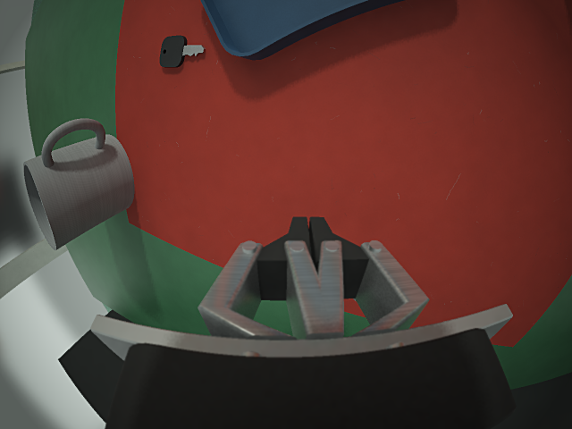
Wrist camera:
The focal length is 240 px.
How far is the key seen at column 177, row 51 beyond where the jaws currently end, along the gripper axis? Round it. 4 inches.
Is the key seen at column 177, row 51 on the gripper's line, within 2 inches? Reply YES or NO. NO.
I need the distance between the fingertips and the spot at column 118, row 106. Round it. 9 inches.
